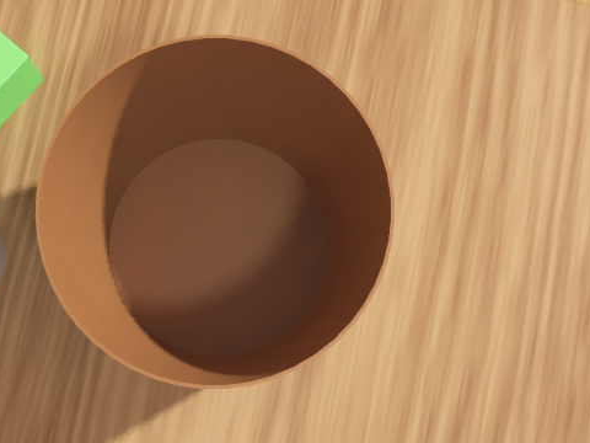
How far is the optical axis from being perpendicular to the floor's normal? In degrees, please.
80°
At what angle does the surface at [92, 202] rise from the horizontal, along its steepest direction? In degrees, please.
84°
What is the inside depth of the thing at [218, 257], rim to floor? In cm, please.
10 centimeters
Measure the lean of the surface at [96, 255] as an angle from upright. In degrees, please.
7°
